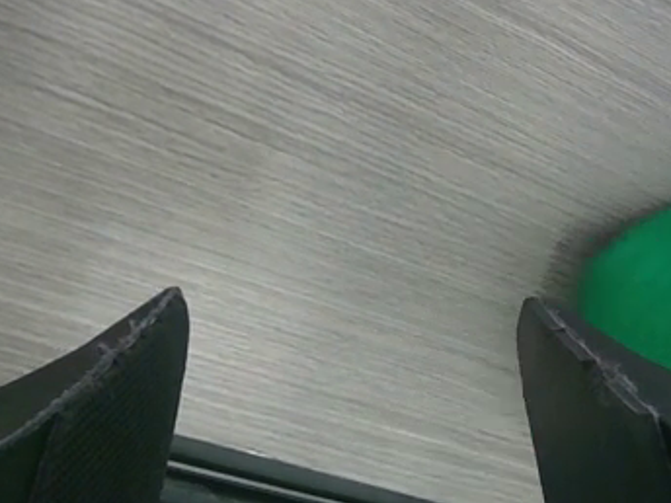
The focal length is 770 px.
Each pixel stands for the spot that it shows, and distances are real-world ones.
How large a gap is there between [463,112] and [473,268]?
7.3cm

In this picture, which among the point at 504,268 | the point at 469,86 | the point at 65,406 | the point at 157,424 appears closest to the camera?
the point at 65,406

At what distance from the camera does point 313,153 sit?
0.327 meters

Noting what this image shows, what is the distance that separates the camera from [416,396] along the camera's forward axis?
36.6 centimetres

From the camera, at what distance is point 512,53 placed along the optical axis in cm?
34.1

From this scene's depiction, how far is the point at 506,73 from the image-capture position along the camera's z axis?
1.123 feet

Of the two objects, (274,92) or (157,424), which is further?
(274,92)

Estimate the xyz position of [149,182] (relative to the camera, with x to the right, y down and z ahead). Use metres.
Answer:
(-0.074, -0.028, 0.311)

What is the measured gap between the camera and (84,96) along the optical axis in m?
0.297

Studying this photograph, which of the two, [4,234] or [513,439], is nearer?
[4,234]

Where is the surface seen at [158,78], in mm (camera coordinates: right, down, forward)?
(-69, -68, 303)

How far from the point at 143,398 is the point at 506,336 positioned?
10.95 inches

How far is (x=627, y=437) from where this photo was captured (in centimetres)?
8.8

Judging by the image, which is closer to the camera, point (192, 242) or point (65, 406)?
point (65, 406)

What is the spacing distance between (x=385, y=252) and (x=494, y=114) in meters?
0.081

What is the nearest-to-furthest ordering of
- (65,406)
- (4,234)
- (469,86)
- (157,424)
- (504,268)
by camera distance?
(65,406)
(157,424)
(4,234)
(469,86)
(504,268)

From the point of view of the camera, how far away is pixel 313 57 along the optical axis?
0.317 metres

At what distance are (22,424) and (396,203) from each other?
0.874 ft

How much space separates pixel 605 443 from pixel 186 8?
25.4cm

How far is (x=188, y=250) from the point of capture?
0.321 meters

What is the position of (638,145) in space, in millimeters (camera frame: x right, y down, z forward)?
(151, -53, 370)

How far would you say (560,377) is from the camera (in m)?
0.117

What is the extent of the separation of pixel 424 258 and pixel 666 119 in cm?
14.3
